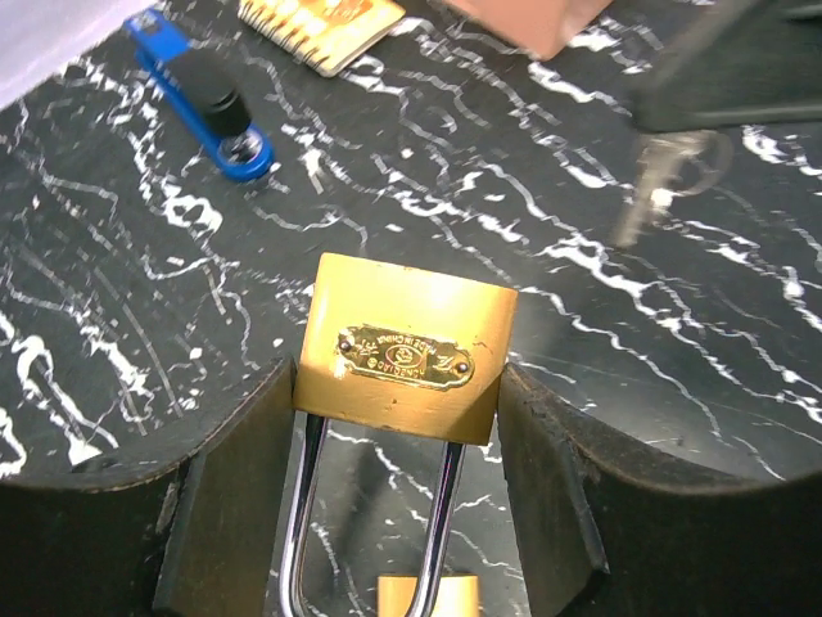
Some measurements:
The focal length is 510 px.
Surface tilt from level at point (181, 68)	9°
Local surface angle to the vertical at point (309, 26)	89°
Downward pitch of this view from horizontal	68°
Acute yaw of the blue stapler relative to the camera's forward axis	40°
